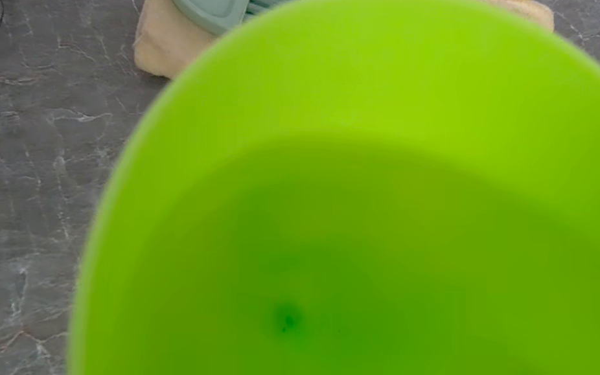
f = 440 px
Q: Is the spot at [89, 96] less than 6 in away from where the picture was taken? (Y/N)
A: N
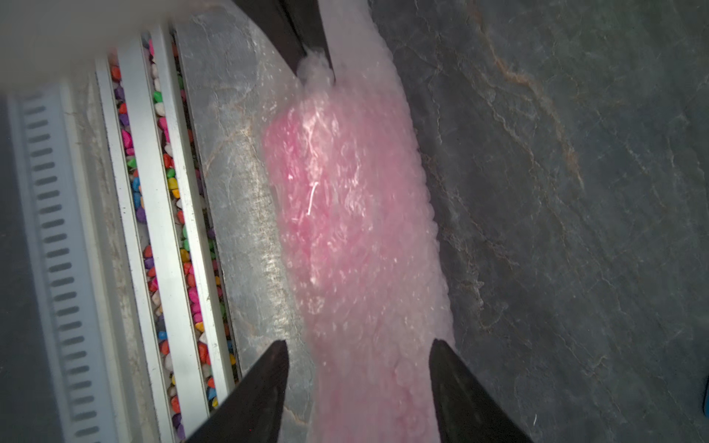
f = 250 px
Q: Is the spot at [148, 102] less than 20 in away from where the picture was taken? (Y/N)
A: Y
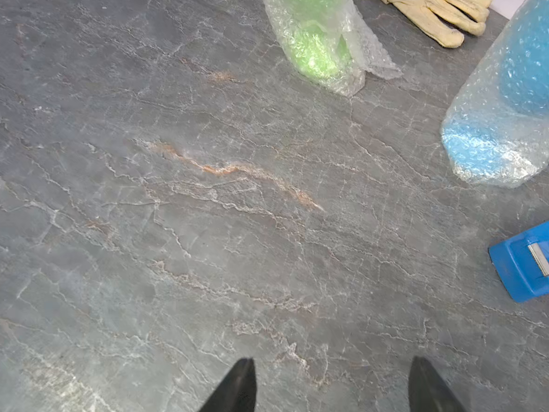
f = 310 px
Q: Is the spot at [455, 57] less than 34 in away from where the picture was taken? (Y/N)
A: Y
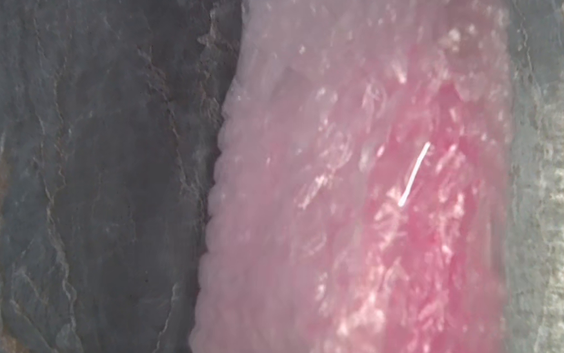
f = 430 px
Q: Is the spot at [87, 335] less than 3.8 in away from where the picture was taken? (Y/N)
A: N
